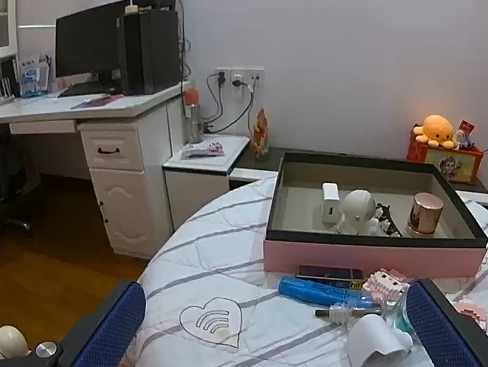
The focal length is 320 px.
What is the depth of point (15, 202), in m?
1.387
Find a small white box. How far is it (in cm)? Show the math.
Location: (330, 216)
Edges: (331, 182), (331, 224)
Span in the image = 224 - 182 = 42 px
Physical span ≈ 6.3 cm
Distance from the camera = focal length * physical span / span in the image = 320 * 6.3 / 42 = 48.0 cm
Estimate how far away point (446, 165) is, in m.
1.269
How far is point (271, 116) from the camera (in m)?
1.534
